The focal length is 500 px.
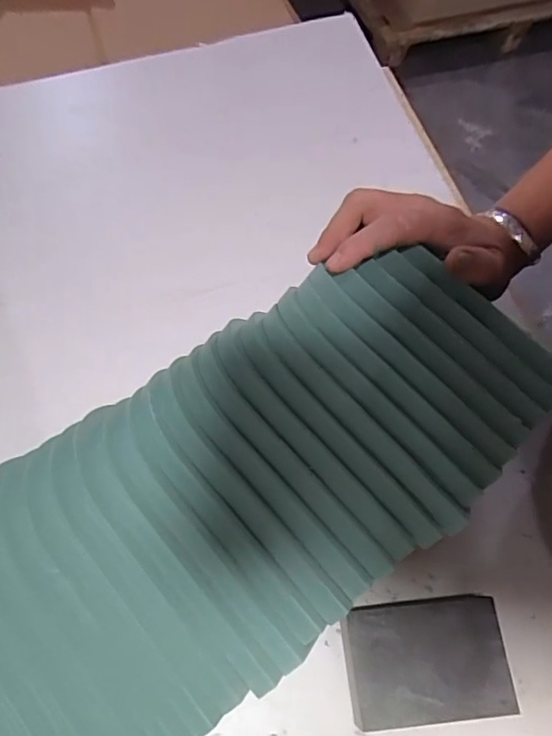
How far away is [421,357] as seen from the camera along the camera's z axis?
30.0 centimetres

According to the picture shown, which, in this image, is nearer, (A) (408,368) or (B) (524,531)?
(A) (408,368)

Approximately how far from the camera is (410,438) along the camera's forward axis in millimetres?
276

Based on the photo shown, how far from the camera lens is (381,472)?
0.865 feet

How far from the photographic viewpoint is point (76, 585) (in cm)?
21.5

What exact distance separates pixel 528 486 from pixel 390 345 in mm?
184

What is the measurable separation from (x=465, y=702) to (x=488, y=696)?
0.048ft

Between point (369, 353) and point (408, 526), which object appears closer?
point (408, 526)

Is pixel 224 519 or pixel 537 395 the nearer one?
pixel 224 519

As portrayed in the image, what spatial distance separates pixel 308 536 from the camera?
0.802 ft

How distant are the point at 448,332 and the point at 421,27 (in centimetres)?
220.4

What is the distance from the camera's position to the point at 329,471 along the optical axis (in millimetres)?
261

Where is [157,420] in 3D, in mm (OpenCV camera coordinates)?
(-65, 30, 263)

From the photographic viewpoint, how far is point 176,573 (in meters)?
0.23

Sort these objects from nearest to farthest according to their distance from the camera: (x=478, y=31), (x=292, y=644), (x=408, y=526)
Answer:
1. (x=292, y=644)
2. (x=408, y=526)
3. (x=478, y=31)

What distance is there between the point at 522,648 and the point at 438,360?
216mm

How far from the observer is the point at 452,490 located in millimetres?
264

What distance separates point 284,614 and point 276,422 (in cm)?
9.7

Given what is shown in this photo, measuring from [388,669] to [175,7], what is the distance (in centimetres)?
113.6

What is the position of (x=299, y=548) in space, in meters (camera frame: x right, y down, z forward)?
(0.011, 0.091, 0.241)

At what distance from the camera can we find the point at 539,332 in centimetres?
174.4

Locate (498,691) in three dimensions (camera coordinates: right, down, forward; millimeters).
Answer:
(137, 203, 305)

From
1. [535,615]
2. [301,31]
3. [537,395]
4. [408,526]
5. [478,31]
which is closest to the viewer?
[408,526]
